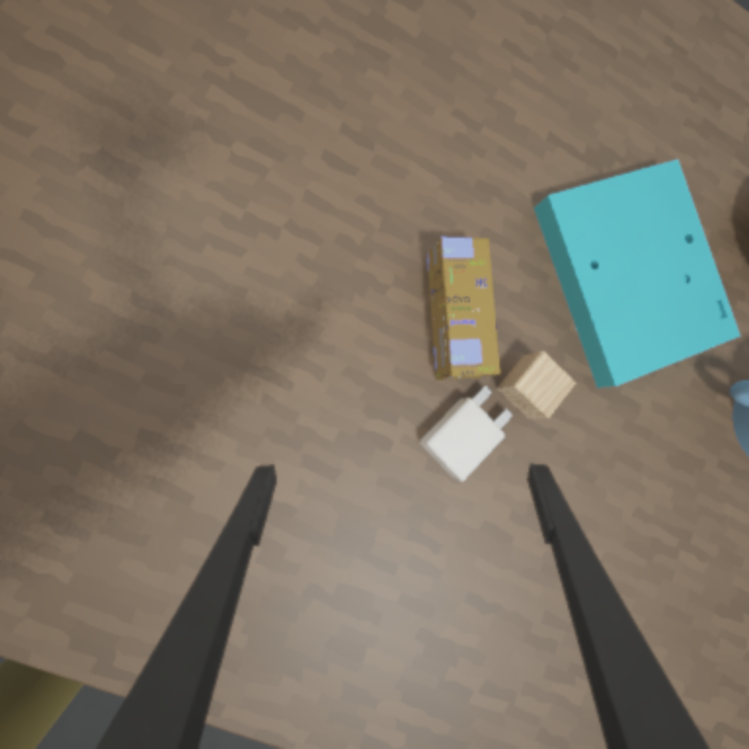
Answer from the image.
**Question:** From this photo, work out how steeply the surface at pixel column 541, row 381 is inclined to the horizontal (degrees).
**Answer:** 0

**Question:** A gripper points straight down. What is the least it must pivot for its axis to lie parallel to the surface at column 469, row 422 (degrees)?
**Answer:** 89

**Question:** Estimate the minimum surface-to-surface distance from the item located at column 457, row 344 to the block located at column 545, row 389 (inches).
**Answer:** 0.5

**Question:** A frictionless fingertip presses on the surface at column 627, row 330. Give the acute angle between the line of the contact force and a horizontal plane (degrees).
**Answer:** 90

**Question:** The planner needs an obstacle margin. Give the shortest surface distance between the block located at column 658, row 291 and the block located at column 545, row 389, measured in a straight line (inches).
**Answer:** 1.3

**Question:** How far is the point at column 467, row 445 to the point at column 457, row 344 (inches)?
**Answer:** 2.7

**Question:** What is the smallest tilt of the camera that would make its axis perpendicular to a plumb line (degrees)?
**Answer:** 79

